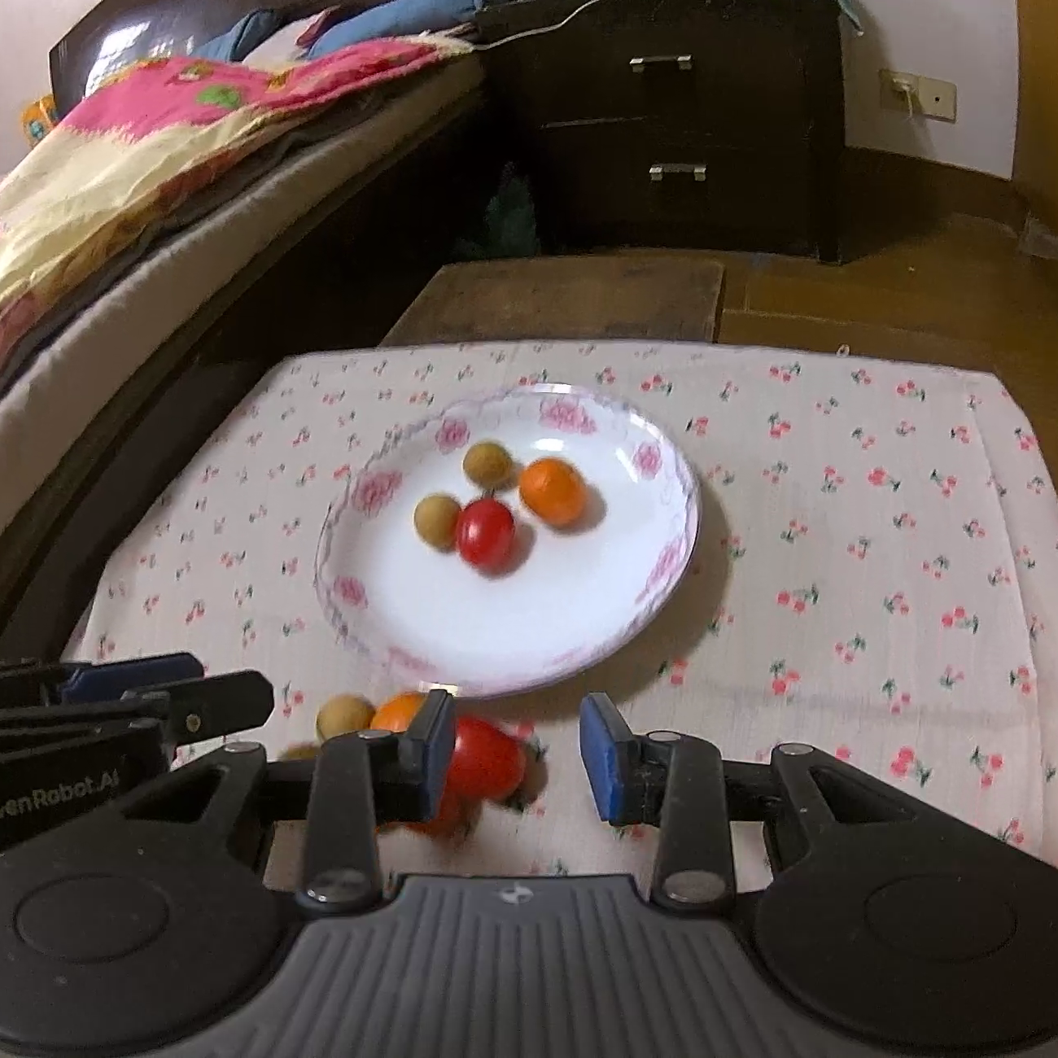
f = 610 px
1. Does a push to the left in the image carry the dark dresser at 665,123 away from or toward the red cherry tomato at 489,762?
Toward
2. If the dark dresser at 665,123 were mistakenly moved to exactly where the red cherry tomato at 489,762 is, would it shift to the left or right?
Left
3. Pulled directly away from the camera, would the dark dresser at 665,123 lead the way ahead of the orange at 552,490?
Yes
4. Which way does the cherry-print cloth at 877,601 travel if it's shoved inward, toward the photo's middle, right or left?
Left
5. Picture a shutter sliding up over the image from the bottom. Which gets covered first: the orange at 552,490 or the dark dresser at 665,123?
The orange
